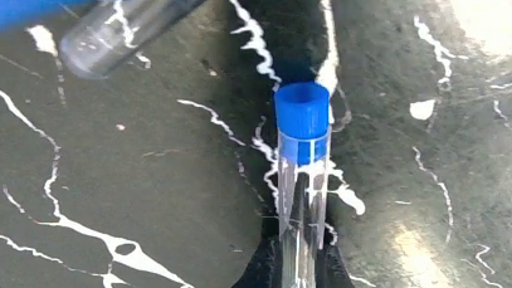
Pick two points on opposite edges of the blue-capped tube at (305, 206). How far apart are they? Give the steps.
Physical span ≈ 1.3 cm
Edge pixels: (278, 208), (325, 206)
Span in the image = √((325 - 278)² + (208 - 206)²) = 47 px
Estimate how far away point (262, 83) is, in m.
0.117
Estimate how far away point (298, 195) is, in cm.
12.9
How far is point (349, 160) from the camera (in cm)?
13.1
